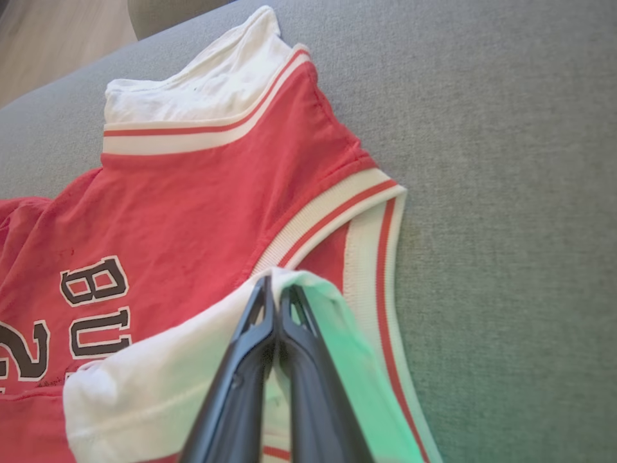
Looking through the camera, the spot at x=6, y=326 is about 194mm away.
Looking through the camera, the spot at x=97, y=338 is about 171mm away.
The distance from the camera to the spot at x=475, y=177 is 146mm.
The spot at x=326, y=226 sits 144mm from the camera.
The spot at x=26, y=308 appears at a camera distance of 194mm.
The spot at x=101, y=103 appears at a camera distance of 268mm.
